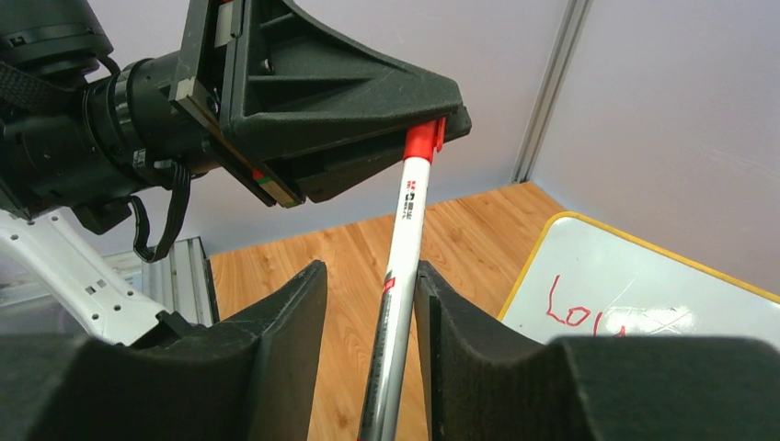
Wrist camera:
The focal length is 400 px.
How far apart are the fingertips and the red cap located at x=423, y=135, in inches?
The red cap located at x=423, y=135 is 2.1 inches away.
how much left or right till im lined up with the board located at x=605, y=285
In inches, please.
Just about 9.0 inches to the right.
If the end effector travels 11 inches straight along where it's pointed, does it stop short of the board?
No
